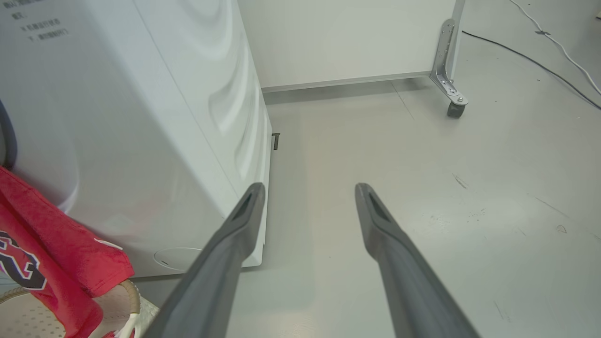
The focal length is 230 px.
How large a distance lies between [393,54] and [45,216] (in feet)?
2.944

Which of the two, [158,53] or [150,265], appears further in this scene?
[150,265]

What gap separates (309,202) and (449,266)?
0.309m

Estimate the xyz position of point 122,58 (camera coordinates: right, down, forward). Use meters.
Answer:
(-0.124, -0.078, 0.156)

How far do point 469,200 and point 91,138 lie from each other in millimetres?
660

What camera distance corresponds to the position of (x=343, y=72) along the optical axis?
2.586 ft

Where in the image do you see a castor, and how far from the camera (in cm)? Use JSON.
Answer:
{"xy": [454, 109], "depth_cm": 70.1}

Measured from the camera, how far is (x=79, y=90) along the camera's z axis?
0.536ft

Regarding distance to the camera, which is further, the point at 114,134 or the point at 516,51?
the point at 516,51

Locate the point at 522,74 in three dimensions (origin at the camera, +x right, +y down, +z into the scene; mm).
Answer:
(864, -372, 851)

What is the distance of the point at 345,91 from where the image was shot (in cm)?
91.2

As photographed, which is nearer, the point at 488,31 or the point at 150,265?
the point at 150,265

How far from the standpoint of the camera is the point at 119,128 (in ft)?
0.625

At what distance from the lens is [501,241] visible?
1.452 feet

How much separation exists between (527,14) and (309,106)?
5.084ft

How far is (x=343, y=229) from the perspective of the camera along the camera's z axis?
501 mm

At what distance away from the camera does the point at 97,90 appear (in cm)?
16.5

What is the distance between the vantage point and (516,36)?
1.086 meters
